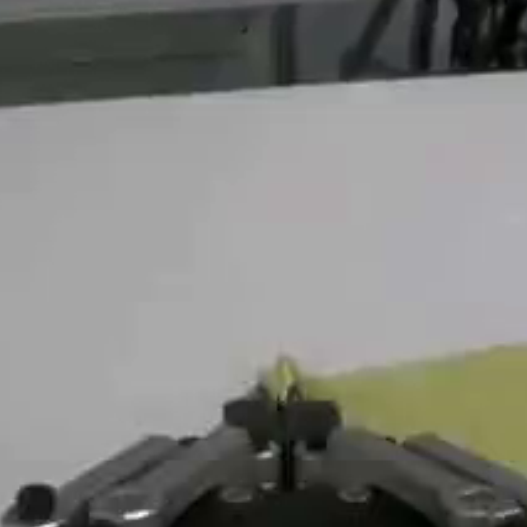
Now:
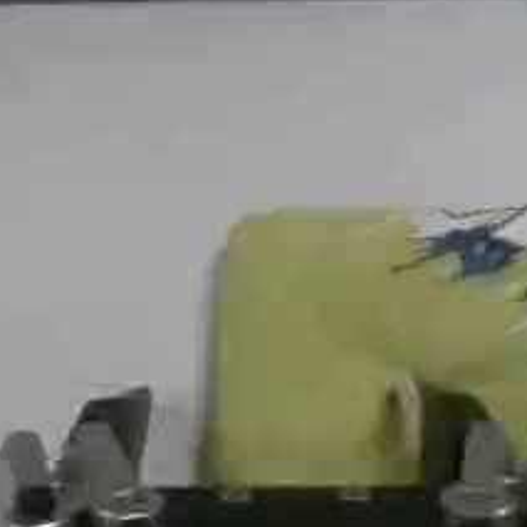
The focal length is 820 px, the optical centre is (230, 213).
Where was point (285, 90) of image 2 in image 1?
[198, 287]
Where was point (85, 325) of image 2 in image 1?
out of view
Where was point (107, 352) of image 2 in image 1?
out of view
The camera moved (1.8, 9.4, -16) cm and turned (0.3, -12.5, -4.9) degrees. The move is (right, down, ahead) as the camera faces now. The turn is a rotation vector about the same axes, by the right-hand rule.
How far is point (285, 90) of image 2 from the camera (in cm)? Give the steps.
Match in image 1: (198, 287)
Lens distortion: small
With the camera's turn undone = (198, 287) rotated by (-0.3, 12.5, 4.9) degrees = (372, 297)
Disparity in y = 297 - 90 = 207 px
Pixels from centre = 297 - 213 = 84 px
Depth = (focal length × move down - pixels from centre × move ahead) / disparity = (820 × 9.4 - 84 × (-16)) / 207 = (7708 - (-1344)) / 207 = 9052 / 207 = 43.7 cm
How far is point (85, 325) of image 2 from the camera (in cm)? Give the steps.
Match in image 1: out of view, so can't triangulate
Estimated depth ≈ 26.4 cm
